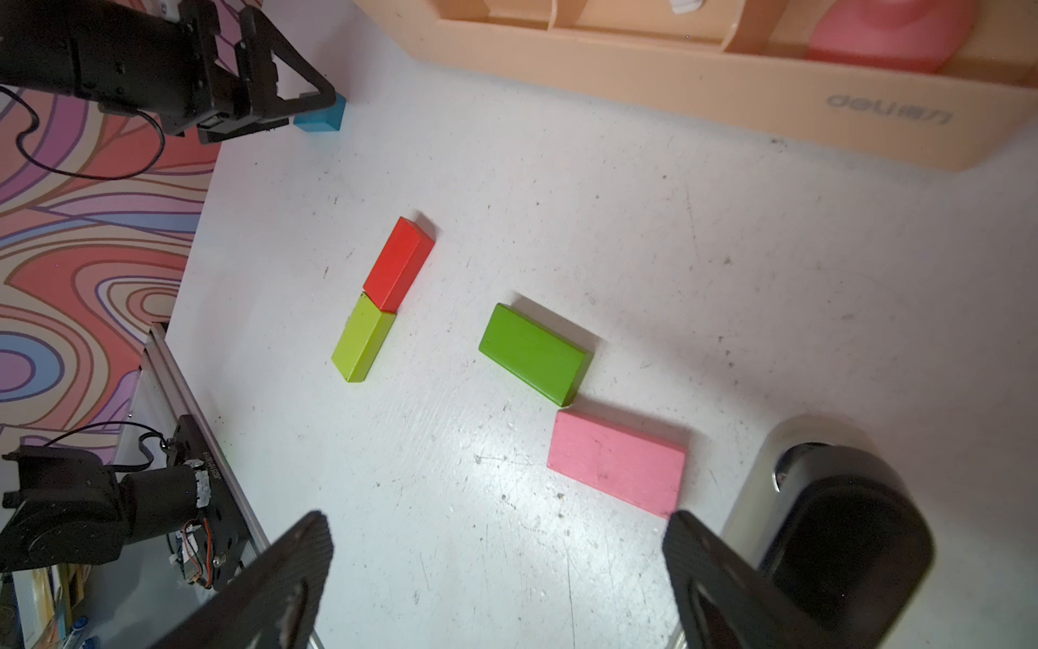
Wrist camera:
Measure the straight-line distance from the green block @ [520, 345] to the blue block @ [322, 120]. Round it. 28 centimeters
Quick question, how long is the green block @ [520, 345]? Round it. 6 centimeters
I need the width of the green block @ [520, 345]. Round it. 3 centimeters
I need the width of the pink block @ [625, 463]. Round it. 3 centimeters
